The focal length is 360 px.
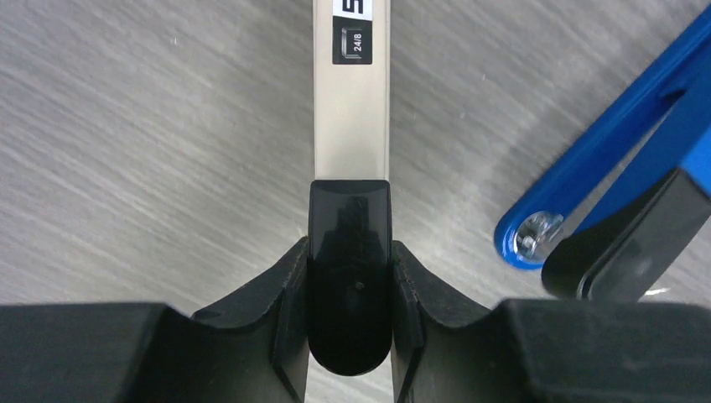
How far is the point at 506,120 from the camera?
175mm

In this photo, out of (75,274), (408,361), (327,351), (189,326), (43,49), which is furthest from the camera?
(75,274)

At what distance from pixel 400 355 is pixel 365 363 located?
1.3 cm

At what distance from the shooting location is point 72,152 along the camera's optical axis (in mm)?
170

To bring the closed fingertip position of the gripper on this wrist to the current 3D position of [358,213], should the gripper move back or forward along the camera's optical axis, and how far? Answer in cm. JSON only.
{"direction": "back", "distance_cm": 3.8}

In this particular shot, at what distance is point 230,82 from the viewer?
163mm

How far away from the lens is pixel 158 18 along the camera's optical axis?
0.505 ft

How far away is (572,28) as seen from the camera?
0.163 metres

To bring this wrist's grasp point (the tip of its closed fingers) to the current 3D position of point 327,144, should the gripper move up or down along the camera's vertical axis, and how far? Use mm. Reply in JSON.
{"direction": "up", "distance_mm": 36}

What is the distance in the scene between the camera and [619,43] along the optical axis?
6.53 inches

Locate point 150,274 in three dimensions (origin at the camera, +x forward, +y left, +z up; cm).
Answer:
(19.1, 10.9, -3.7)

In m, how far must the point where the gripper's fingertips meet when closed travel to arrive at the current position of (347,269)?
0.037

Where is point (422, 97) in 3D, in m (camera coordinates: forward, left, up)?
(0.169, -0.031, 0.050)

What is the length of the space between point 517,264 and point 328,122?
136mm

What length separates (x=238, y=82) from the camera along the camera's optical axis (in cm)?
16.3

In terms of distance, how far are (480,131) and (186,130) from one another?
140 mm

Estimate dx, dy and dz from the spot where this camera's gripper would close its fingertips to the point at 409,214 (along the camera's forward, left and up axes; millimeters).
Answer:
(38, -30, 12)

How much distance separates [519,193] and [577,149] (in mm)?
34

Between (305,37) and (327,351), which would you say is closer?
(327,351)

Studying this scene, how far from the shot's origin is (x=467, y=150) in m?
0.179

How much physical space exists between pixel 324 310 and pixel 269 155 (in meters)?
0.089

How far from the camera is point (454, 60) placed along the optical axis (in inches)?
6.49

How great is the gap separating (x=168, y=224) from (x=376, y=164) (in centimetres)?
12.5

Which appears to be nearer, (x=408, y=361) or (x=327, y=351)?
(x=408, y=361)

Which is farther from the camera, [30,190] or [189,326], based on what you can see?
[30,190]

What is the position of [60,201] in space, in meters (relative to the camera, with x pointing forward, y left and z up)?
(0.177, 0.146, 0.001)

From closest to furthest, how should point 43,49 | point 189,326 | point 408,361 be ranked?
point 189,326, point 408,361, point 43,49
